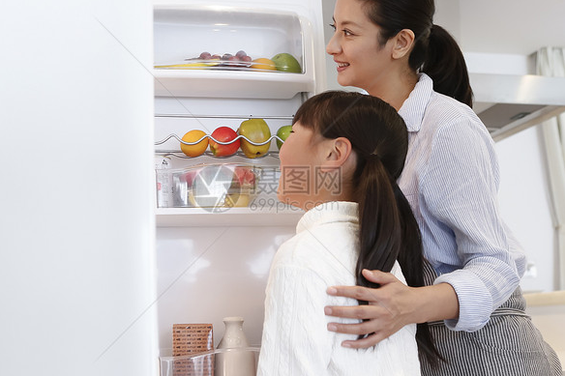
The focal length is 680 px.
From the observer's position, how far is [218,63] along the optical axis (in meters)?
1.42

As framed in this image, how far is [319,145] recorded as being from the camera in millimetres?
906

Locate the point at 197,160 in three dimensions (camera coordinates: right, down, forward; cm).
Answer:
(-19, -6, 148)

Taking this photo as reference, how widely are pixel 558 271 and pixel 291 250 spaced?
3100 millimetres

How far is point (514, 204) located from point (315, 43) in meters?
2.38

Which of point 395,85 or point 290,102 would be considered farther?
point 290,102

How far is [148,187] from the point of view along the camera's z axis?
0.80ft

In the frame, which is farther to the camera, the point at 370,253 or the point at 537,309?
the point at 537,309

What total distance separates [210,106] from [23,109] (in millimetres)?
1315

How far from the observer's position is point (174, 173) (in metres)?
1.36

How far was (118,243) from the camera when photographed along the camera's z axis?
0.77 feet

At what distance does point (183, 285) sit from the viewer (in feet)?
4.76

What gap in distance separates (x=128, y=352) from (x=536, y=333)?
0.82 m

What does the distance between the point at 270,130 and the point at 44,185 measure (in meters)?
1.31

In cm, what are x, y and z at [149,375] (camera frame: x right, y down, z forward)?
(-5, 7, 24)

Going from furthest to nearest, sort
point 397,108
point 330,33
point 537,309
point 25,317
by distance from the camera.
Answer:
1. point 330,33
2. point 537,309
3. point 397,108
4. point 25,317

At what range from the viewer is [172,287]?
144cm

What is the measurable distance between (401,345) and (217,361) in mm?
623

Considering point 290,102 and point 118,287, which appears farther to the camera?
point 290,102

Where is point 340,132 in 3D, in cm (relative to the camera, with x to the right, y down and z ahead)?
(8, -7, 89)

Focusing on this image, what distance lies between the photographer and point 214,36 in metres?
1.56

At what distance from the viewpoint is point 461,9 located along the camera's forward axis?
3104 millimetres

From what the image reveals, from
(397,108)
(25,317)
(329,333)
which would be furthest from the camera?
(397,108)
